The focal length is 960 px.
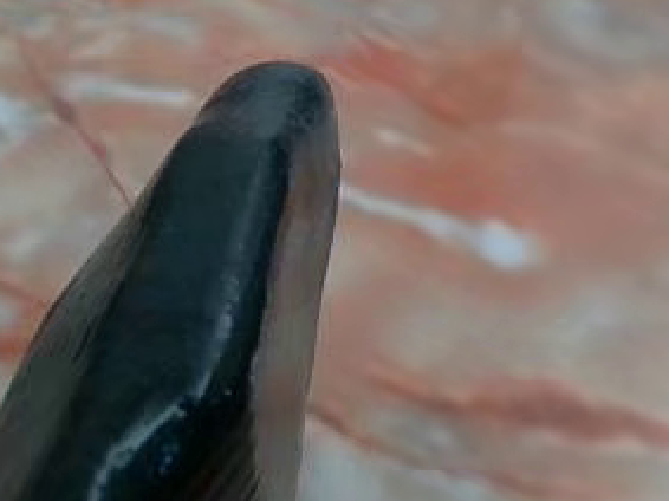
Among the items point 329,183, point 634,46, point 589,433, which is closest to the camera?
point 329,183

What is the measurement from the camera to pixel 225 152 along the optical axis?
7.3 cm

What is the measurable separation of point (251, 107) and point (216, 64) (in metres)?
0.198

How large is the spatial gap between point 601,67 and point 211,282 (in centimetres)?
25.4

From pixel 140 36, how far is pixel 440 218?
0.371ft

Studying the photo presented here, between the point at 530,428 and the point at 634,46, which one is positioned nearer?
the point at 530,428

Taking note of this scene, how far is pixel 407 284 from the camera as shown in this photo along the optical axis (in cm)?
21.1

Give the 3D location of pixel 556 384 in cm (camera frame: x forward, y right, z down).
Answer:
(19.3, 4.4, 2.6)

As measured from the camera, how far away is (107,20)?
0.941 feet

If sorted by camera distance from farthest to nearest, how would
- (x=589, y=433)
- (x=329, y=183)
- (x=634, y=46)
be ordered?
(x=634, y=46) > (x=589, y=433) > (x=329, y=183)

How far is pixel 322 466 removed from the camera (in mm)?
176

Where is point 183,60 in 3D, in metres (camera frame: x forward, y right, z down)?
(0.273, -0.044, -0.055)

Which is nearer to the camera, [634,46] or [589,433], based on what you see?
[589,433]

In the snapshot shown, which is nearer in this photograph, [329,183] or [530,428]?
[329,183]

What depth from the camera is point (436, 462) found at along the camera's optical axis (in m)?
0.178

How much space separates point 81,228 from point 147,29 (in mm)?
91

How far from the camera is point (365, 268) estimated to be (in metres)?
0.214

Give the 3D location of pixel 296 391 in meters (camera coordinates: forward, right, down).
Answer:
(0.073, -0.003, 0.010)

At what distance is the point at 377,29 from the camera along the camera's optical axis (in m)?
0.298

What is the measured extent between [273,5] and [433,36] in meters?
0.053

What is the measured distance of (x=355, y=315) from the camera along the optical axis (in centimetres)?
20.3

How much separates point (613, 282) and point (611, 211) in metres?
0.026

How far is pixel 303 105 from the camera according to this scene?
0.084 metres
